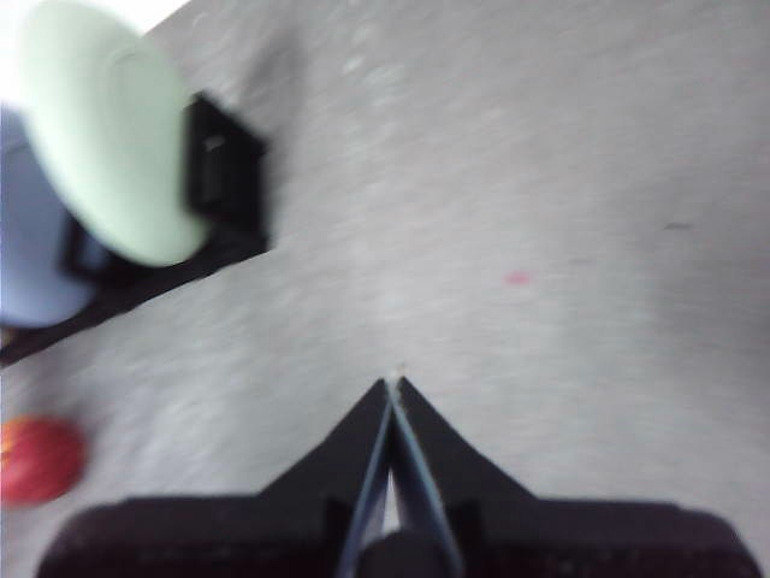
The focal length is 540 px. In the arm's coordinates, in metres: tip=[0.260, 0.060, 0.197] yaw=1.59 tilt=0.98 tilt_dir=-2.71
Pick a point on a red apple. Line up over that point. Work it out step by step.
Red apple: pixel (43, 450)
Where the gripper would land: (575, 490)
Offset right in the image ≈ -0.403 m
Offset up in the image ≈ 0.047 m
Image right, in the arm's axes = (cos(yaw), sin(yaw)) = (cos(1.59), sin(1.59)) = (-0.019, 1.000)
Image up, in the arm's axes = (-sin(yaw), cos(yaw)) = (-1.000, -0.019)
Move = offset right × image right + offset up × image up = -0.403 × (-0.019, 1.000) + 0.047 × (-1.000, -0.019) = (-0.039, -0.404) m
Goal = tip + move = (0.260, 0.060) + (-0.039, -0.404) = (0.221, -0.344) m
Distance to move = √((-0.039)² + (-0.404)²) = 0.406 m
Lined up before the move (within 0.02 m)? 0.406 ≥ 0.02, so no
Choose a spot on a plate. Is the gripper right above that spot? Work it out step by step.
Plate: pixel (105, 99)
Where the gripper would land: (575, 490)
Offset right in the image ≈ -0.233 m
Offset up in the image ≈ 0.237 m
Image right, in the arm's axes = (cos(yaw), sin(yaw)) = (cos(1.59), sin(1.59)) = (-0.019, 1.000)
Image up, in the arm's axes = (-sin(yaw), cos(yaw)) = (-1.000, -0.019)
Move = offset right × image right + offset up × image up = -0.233 × (-0.019, 1.000) + 0.237 × (-1.000, -0.019) = (-0.233, -0.238) m
Goal = tip + move = (0.260, 0.060) + (-0.233, -0.238) = (0.027, -0.178) m
Distance to move = √((-0.233)² + (-0.238)²) = 0.333 m
Lined up (within 0.02 m)? 0.333 ≥ 0.02, so no
